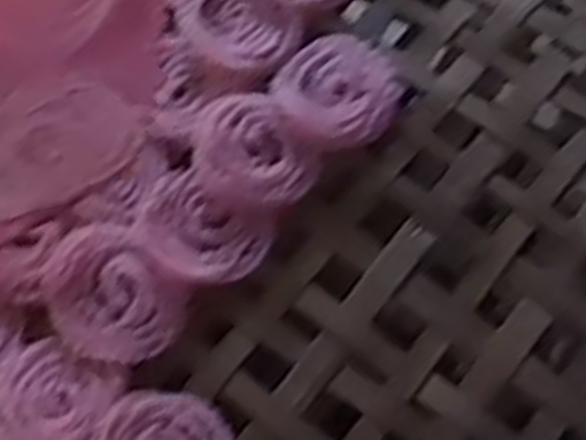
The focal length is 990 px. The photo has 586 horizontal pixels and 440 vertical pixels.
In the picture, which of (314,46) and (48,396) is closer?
(48,396)

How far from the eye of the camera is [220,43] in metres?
0.611

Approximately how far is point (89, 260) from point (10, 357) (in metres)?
0.067

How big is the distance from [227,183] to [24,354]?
147 mm

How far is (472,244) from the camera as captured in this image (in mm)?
571

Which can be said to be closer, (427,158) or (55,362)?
(55,362)

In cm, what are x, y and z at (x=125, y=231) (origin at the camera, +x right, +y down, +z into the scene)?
(-9.5, 0.6, 56.6)

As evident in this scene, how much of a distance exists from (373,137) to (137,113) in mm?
207

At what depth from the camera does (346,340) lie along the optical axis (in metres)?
0.554

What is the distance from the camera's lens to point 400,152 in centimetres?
59.5

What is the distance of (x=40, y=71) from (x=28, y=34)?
22mm

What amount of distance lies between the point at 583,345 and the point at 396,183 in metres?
0.142

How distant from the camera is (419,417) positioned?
21.10 inches

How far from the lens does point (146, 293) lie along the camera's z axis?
0.550 meters

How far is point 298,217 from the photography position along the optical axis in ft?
1.894

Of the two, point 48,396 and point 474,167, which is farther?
point 474,167

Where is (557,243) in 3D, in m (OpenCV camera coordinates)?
(0.152, 0.013, 0.568)

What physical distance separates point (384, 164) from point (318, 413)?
155 millimetres

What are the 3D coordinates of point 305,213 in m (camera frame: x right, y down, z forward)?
(0.007, -0.004, 0.578)

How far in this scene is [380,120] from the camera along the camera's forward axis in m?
0.588

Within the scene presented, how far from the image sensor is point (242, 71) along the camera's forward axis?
599 millimetres
